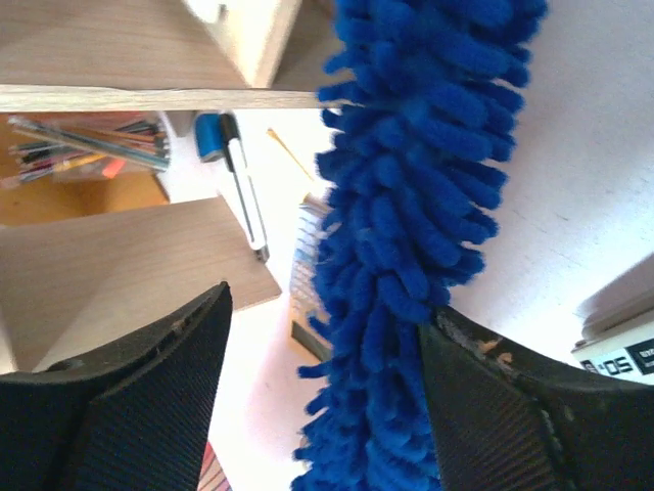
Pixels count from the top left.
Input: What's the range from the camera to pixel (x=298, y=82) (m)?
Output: 0.218
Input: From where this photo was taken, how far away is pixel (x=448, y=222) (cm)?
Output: 13.1
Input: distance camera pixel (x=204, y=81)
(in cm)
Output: 18.5
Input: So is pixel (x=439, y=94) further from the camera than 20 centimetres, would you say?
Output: no
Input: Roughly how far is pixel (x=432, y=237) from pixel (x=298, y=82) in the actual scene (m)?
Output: 0.132
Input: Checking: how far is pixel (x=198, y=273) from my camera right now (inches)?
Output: 16.3
